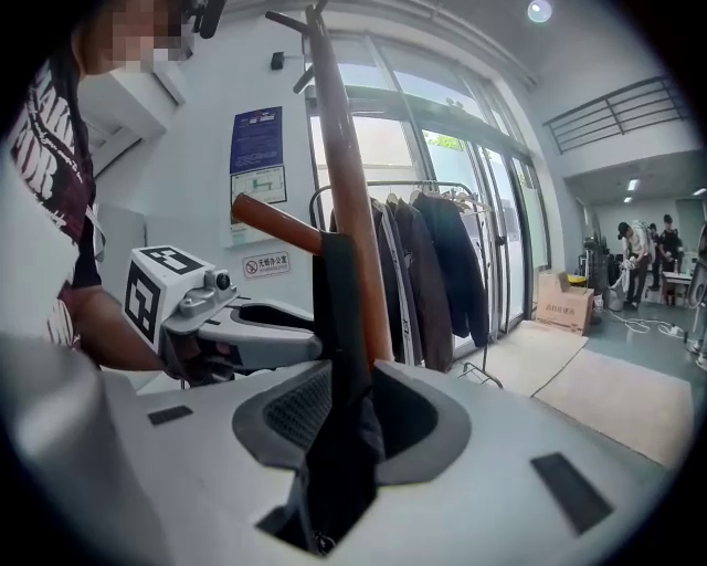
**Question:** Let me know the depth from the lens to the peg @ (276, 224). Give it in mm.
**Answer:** 98

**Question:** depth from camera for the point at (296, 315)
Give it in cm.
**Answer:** 16.6

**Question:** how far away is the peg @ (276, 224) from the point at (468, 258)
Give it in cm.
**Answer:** 73.9

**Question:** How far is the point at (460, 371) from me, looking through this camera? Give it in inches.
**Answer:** 52.1

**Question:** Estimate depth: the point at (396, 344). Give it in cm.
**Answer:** 60.0

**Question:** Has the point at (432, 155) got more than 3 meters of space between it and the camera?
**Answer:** Nope.

